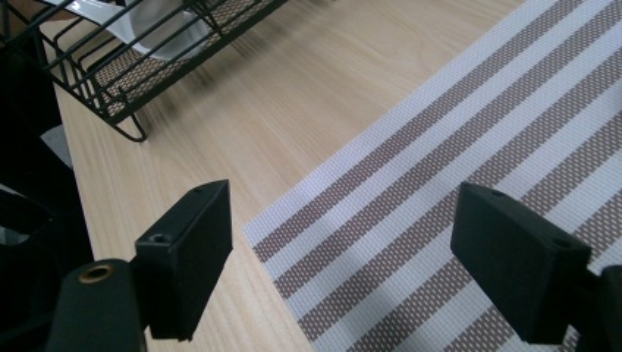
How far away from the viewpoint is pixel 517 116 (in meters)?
0.16

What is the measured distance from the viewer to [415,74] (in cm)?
19.7

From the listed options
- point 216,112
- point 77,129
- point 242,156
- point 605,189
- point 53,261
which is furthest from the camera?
point 53,261

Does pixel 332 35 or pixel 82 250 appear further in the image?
pixel 82 250

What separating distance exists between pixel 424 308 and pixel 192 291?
0.10 meters

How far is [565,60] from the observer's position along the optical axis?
17.1 centimetres

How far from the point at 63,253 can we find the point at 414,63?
364 millimetres

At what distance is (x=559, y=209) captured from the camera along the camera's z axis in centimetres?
13.7

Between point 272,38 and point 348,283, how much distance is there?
0.20 metres

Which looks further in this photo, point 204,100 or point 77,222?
point 77,222

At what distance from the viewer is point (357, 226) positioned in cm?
16.0

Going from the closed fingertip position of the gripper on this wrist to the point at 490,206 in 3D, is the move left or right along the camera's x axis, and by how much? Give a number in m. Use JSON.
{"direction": "right", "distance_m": 0.037}

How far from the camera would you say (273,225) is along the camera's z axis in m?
0.17

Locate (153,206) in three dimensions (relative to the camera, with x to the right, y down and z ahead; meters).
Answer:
(-0.102, 0.020, 0.207)

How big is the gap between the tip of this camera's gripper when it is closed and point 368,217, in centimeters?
5.5

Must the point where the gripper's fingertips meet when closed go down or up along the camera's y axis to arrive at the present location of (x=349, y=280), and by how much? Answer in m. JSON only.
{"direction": "down", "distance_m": 0.042}

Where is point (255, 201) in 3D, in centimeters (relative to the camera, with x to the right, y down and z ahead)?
(-3.2, 1.5, 18.5)

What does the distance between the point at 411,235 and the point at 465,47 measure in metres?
0.13

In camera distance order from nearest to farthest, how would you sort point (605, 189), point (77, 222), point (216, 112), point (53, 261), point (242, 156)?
point (605, 189) → point (242, 156) → point (216, 112) → point (53, 261) → point (77, 222)

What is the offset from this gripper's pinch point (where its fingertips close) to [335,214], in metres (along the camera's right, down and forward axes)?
(0.004, 0.014, 0.055)

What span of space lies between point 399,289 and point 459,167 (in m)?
0.07

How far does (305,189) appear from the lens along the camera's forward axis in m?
0.18

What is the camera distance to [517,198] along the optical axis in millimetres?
144

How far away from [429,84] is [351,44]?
0.07m

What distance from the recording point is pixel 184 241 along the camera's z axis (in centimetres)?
6.7

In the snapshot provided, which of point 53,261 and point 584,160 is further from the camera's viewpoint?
point 53,261

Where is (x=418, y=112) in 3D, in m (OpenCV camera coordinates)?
(0.062, -0.036, 0.183)
